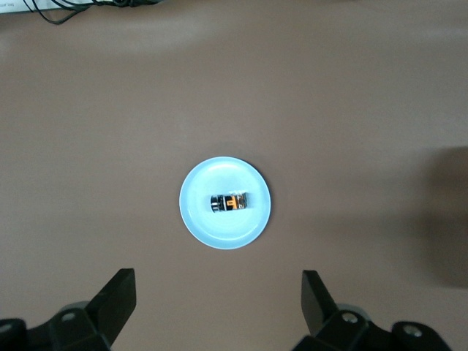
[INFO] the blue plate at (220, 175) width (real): 7.3in
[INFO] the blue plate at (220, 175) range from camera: 22.6in
